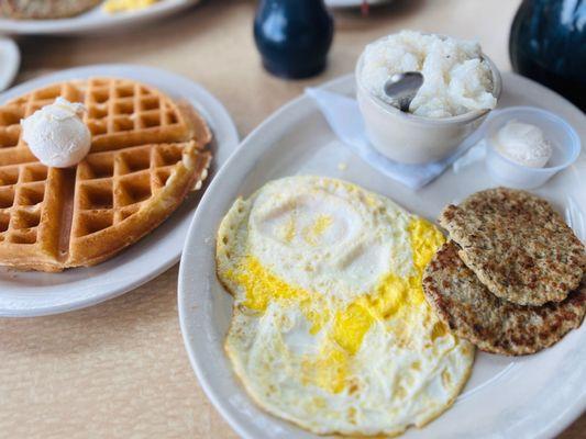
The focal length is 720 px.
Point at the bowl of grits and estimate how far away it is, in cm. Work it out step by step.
Location: (433, 101)
Opposite edges: (363, 116), (497, 69)
Size in pixels = √((497 − 363)² + (116 − 69)²) = 142 px
True size ≈ 9.4 cm
Depth = focal length × true size / size in pixels = 720 × 9.4 / 142 = 47.7 cm
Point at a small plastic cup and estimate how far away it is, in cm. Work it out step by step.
Location: (550, 132)
Opposite edges: (486, 159), (577, 135)
Size in pixels = √((577 − 486)² + (159 − 135)²) = 94 px
True size ≈ 6.8 cm
Depth = focal length × true size / size in pixels = 720 × 6.8 / 94 = 52.1 cm
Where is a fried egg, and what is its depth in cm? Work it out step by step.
Location: (335, 308)
Opposite edges: (258, 190), (410, 425)
Size in pixels = √((410 − 258)² + (425 − 190)²) = 280 px
True size ≈ 17.0 cm
Depth = focal length × true size / size in pixels = 720 × 17.0 / 280 = 43.7 cm
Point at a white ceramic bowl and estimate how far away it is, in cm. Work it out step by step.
Location: (416, 127)
Opposite edges: (365, 125), (482, 122)
Size in pixels = √((482 − 365)² + (125 − 122)²) = 117 px
True size ≈ 7.8 cm
Depth = focal length × true size / size in pixels = 720 × 7.8 / 117 = 48.0 cm
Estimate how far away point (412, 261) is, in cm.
45.7
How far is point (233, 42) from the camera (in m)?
0.69
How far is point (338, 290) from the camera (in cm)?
44.3
